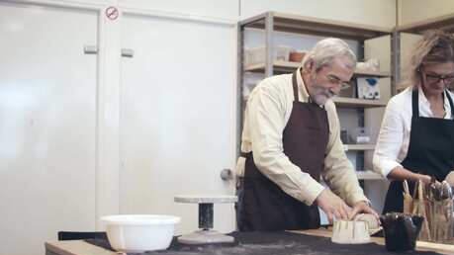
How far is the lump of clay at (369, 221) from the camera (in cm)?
229.1
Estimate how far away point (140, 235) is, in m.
1.712
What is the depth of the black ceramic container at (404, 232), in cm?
179.2
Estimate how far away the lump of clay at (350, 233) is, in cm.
199.6
